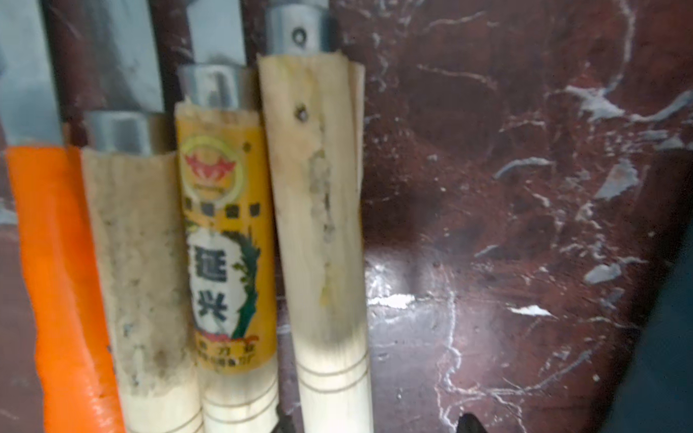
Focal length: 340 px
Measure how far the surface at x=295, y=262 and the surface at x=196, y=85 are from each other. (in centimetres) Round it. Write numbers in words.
Four centimetres

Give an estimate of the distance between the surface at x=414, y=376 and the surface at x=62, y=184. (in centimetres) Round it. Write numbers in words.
Twelve centimetres

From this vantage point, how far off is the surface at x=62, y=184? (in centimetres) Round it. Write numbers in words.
Nine centimetres

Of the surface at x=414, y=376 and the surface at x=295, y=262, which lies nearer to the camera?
The surface at x=295, y=262

